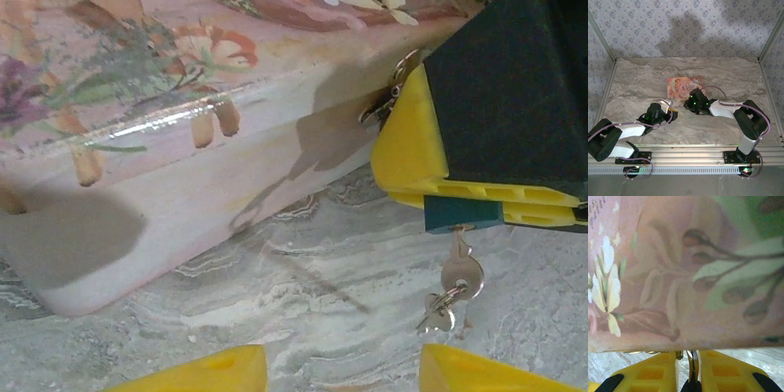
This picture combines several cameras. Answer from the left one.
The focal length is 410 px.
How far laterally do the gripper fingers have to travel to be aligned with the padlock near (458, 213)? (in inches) right by 1.5
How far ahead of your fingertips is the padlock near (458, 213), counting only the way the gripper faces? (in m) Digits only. 0.044
